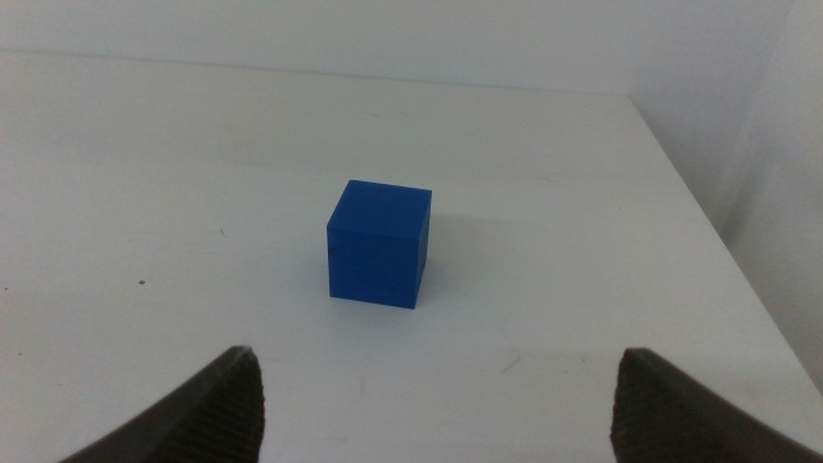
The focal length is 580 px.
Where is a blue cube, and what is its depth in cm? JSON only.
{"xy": [378, 223], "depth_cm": 30.5}
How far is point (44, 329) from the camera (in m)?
0.300
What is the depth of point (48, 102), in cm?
53.2
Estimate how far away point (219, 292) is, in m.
0.330
